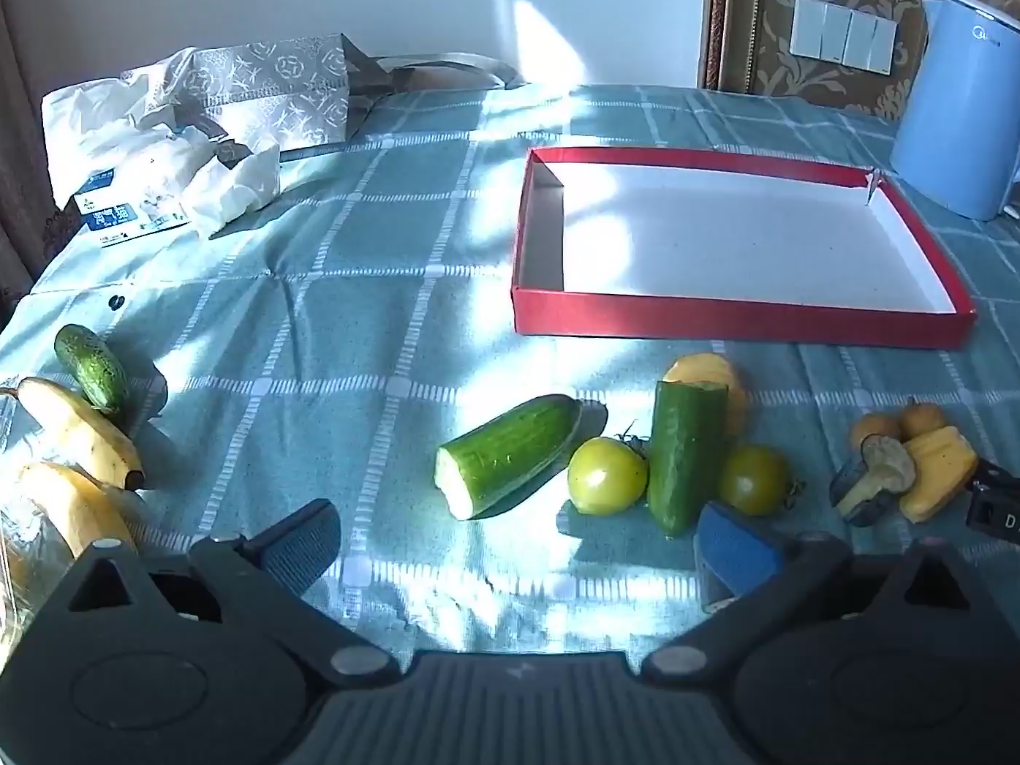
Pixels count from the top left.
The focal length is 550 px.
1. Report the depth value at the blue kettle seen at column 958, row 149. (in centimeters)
Roughly 38.8cm
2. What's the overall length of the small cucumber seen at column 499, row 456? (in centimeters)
Roughly 7.3cm
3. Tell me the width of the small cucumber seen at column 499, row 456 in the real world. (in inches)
Roughly 1.2in
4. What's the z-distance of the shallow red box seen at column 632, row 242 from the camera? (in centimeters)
Roughly 37.2cm
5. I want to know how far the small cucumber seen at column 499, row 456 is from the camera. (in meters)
Roughly 0.231m
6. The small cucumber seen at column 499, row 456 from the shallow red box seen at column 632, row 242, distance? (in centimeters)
Roughly 21.0cm
